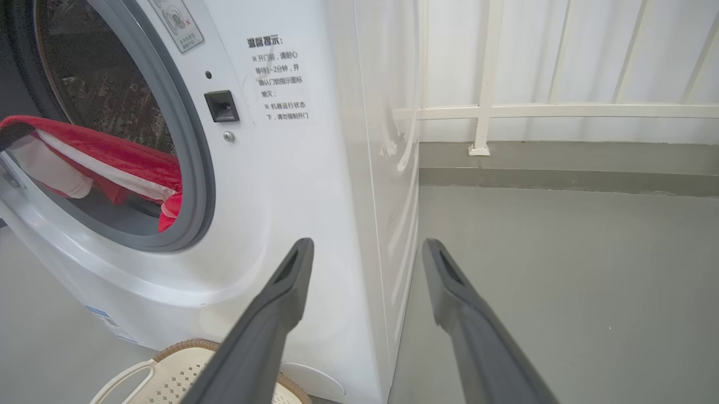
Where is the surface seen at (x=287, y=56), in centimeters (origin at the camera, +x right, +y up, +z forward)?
(-3.9, 9.3, 15.2)

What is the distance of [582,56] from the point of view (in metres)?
0.86

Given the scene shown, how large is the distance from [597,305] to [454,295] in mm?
681

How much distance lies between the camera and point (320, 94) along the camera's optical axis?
0.16m

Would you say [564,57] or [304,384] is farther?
[564,57]

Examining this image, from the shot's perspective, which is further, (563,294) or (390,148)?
(563,294)

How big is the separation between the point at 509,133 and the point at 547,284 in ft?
2.41

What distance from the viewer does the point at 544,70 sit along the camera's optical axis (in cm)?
91.2

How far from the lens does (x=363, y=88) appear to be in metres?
0.20

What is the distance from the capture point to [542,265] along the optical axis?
0.66 m

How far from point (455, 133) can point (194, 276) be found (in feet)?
3.54

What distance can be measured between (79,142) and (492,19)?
1.03 m

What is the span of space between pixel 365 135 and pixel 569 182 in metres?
0.97

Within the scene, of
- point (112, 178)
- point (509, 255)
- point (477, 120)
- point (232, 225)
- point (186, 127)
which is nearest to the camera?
point (186, 127)

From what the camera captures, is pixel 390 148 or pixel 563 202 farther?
pixel 563 202

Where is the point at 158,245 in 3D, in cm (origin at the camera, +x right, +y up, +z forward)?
(-24.6, -2.7, 33.6)

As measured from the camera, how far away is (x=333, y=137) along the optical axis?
172 millimetres

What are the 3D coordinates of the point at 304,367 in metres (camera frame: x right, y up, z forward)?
(-0.074, -0.201, 0.381)

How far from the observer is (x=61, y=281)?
476mm

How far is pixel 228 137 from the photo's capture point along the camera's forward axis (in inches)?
8.48

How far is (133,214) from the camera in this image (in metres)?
0.39

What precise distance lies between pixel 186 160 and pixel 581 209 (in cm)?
101.4

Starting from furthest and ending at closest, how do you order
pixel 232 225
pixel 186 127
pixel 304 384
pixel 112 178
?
pixel 304 384, pixel 112 178, pixel 232 225, pixel 186 127
